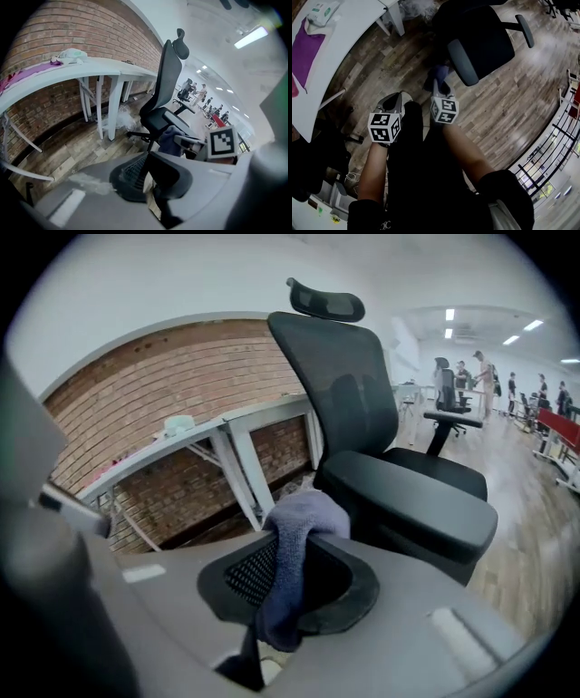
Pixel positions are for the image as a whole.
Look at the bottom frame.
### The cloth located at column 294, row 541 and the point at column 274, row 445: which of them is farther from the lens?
The point at column 274, row 445

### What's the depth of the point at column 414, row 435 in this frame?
Around 1.403 meters

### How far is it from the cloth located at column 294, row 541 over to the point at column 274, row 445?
Around 1.083 meters

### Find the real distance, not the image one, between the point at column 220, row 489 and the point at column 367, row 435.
Around 0.995 meters

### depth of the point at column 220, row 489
Around 0.956 meters

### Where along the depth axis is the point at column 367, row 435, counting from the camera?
Around 0.433 meters

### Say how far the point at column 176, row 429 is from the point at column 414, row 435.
Around 2.236 meters

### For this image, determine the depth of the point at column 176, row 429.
Around 0.385 meters

